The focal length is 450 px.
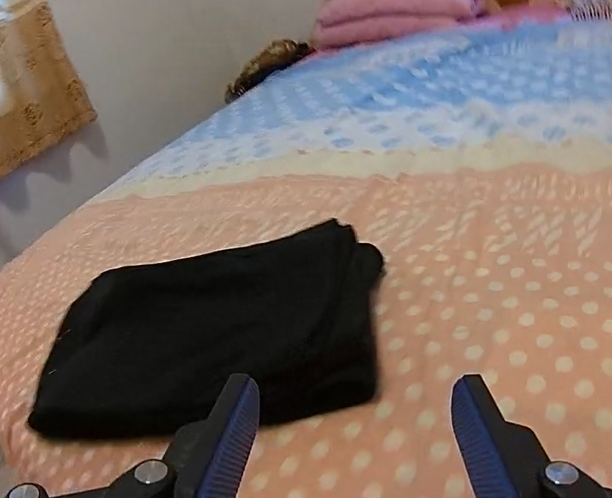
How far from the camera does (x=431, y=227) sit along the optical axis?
0.362 meters

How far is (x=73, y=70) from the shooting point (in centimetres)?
150.1

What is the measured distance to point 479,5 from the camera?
134.4 cm

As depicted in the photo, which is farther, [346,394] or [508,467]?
[346,394]

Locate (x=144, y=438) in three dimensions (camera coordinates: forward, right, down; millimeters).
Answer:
(271, -112, 125)

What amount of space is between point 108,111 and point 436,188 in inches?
67.21

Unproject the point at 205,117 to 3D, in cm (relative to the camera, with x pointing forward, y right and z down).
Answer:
(217.0, -51.6, -65.7)

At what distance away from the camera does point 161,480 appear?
0.072 meters

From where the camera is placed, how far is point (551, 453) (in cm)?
16.0

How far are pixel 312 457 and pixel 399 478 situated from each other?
49 millimetres

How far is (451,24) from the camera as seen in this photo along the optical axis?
1277 millimetres

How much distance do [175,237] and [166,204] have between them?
0.473ft

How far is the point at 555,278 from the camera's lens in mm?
251

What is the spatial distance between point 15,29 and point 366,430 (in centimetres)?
180.3

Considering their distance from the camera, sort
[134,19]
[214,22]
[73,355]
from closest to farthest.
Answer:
[73,355]
[134,19]
[214,22]

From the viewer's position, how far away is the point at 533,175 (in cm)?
37.5

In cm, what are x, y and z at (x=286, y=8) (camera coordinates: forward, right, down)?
(201.4, -12.1, -119.1)

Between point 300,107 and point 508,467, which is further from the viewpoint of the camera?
point 300,107

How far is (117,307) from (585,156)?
1.488ft

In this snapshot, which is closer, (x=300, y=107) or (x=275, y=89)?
(x=300, y=107)

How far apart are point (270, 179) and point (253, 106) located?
0.597m

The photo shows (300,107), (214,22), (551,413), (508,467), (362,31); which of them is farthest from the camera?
(214,22)

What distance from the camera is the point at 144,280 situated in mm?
355
